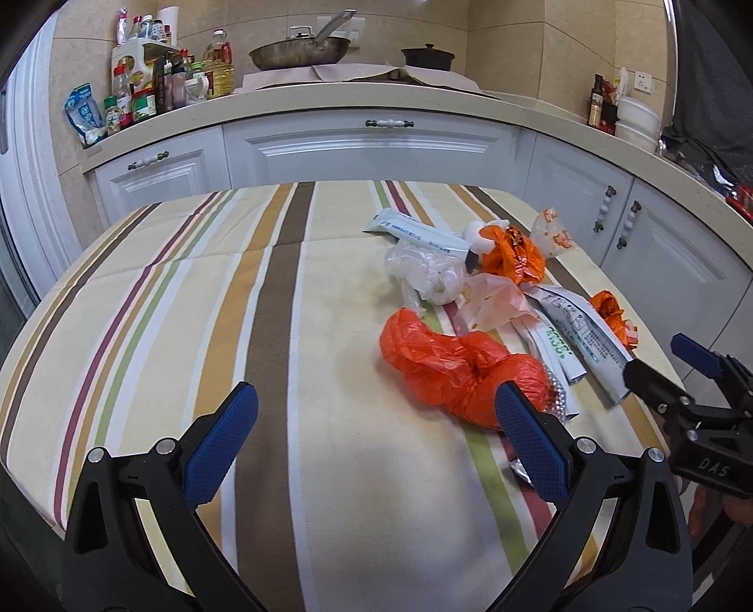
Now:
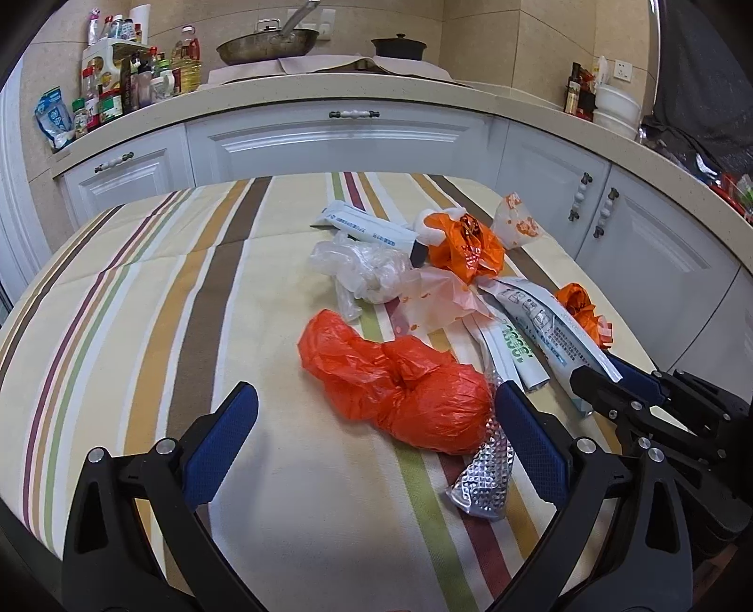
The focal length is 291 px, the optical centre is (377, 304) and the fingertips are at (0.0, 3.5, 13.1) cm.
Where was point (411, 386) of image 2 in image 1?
[484, 373]
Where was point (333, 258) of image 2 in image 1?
[407, 261]
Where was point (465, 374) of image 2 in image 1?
[530, 362]
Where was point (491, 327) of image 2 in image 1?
[537, 328]
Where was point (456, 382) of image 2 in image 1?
[523, 367]
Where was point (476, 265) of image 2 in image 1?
[522, 273]
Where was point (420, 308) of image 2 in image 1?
[480, 309]
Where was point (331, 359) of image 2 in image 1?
[417, 350]
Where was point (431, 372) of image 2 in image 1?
[502, 360]
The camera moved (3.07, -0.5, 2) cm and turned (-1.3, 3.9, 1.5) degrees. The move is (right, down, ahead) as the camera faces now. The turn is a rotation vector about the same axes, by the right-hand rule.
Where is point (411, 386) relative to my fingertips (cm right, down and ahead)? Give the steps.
Same point in image 1: (484, 373)
Lens distortion: too large to triangulate
Depth by eye ≈ 12.2 cm
Right of the camera = (x - centre x) * depth / focal length = (411 - 377) * 12.2 / 291 = 1.4 cm
Down from the camera = (y - centre y) * depth / focal length = (386 - 304) * 12.2 / 291 = 3.4 cm
Offset = (right, down, depth) - fingertips = (1.4, 3.4, 12.2) - (0.0, 3.5, 13.1) = (1.4, -0.1, -0.9) cm
Between the fingers? yes
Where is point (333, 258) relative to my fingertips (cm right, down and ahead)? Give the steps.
Same point in image 1: (407, 261)
Lens distortion: small
Without the rotation = (407, 261) rotated by (1.3, -3.9, -1.5) degrees = (386, 254)
Shift in x = 386 - 333 = 53 px
Pixels from centre = 386 - 377 = 9 px
Depth = (focal length * move right - pixels from centre * move ahead) / shift = (291 * 3.07 - 9 * 2) / 53 = (893.37 - 18) / 53 = 875.37 / 53 = 16.5 cm
Right of the camera = (x - centre x) * depth / focal length = (333 - 377) * 16.5 / 291 = -2.5 cm
Down from the camera = (y - centre y) * depth / focal length = (258 - 304) * 16.5 / 291 = -2.6 cm
Offset = (right, down, depth) - fingertips = (-2.5, -2.6, 16.5) - (0.0, 3.5, 13.1) = (-2.5, -6.1, 3.4) cm
Between the fingers? no
